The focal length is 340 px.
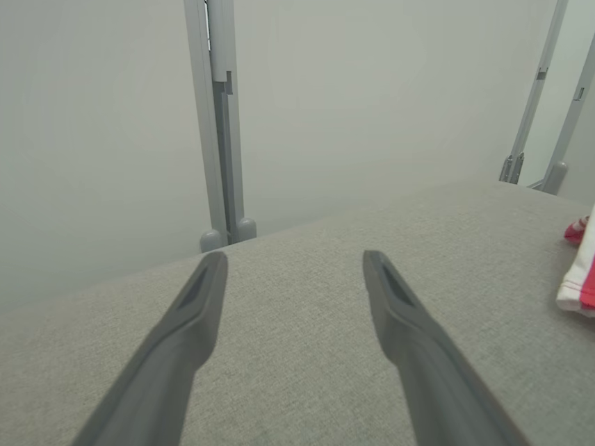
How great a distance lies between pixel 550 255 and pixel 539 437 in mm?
205

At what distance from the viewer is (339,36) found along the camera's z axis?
25.61 inches

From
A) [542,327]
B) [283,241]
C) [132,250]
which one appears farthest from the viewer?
[132,250]

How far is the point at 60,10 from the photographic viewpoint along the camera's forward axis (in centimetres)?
41.1

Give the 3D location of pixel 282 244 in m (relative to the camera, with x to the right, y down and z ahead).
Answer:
(-0.015, 0.021, 0.347)

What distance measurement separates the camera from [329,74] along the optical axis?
67.1 cm

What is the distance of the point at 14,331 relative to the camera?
9.72 inches

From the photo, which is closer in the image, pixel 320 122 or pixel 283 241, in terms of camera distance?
pixel 283 241

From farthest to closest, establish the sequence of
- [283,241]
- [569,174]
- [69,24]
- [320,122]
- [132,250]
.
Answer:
[569,174]
[320,122]
[132,250]
[69,24]
[283,241]

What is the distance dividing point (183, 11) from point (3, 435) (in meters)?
0.525

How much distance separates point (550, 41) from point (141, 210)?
3.978 ft

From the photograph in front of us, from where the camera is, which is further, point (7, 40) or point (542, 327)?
point (7, 40)

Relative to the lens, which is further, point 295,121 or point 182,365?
point 295,121

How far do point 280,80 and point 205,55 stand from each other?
0.143 m

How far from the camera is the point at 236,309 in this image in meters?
0.253

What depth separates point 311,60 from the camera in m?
0.638

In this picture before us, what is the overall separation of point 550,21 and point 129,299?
131.4cm

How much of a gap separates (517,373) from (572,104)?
3.673 ft

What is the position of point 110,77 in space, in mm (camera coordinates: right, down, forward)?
(-254, -199, 469)

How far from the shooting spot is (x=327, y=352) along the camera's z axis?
0.697 ft

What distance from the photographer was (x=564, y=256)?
0.311 meters

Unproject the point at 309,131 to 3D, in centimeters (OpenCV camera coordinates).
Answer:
(2.6, -18.6, 70.1)

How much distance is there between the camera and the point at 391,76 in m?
0.760
